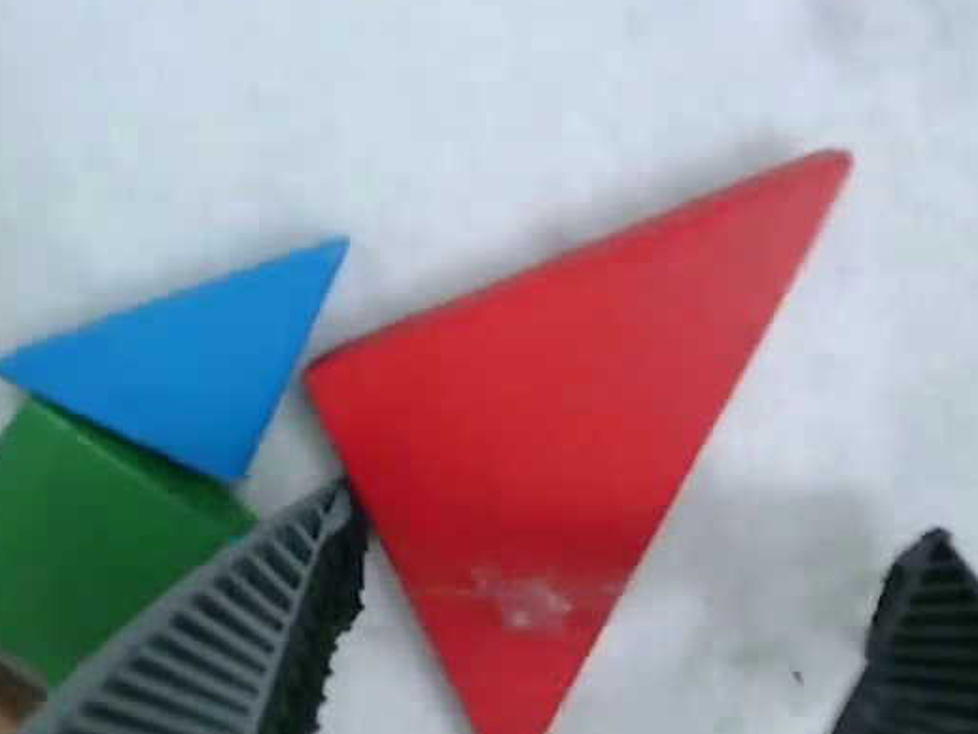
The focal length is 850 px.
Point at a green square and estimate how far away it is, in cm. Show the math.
Position in the image: (61, 534)
Edge pixels: (6, 663), (144, 453)
Size in the image = √((144 - 6)² + (663 - 453)²) = 251 px
Real size ≈ 3.6 cm
Distance = focal length · real size / size in the image = 850 · 3.6 / 251 = 12.2 cm
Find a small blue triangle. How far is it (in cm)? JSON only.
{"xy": [186, 364], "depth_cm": 10.9}
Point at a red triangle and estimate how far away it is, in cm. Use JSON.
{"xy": [562, 449], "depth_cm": 11.0}
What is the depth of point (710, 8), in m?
0.101
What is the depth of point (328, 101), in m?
0.105
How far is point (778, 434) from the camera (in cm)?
11.8
